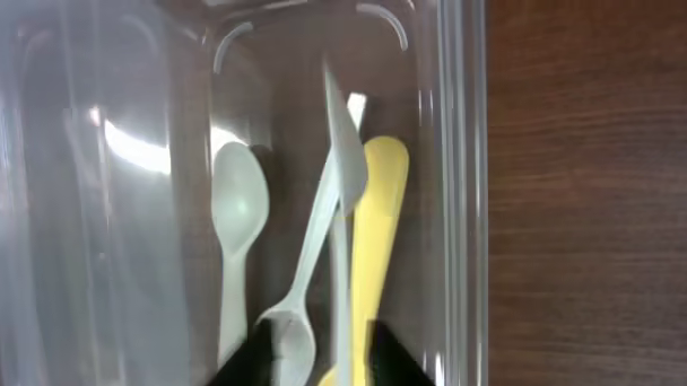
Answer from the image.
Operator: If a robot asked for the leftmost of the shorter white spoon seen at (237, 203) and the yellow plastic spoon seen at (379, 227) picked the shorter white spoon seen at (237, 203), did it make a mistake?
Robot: No
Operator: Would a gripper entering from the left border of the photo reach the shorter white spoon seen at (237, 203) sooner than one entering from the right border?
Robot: Yes
